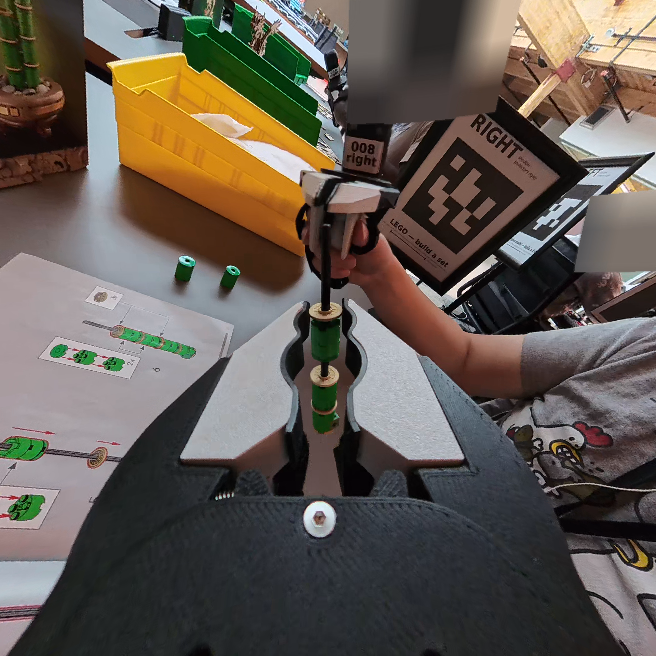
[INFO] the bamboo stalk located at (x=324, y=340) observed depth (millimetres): 138
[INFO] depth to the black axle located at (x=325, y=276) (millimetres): 130
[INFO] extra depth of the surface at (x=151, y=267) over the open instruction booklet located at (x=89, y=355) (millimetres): 78
